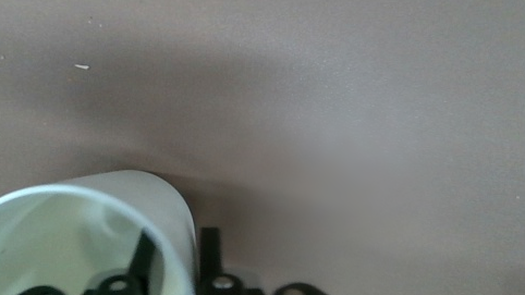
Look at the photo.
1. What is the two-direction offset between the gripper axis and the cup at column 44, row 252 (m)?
0.053 meters left, 0.001 meters down.
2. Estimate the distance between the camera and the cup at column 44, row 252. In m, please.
0.162 meters.
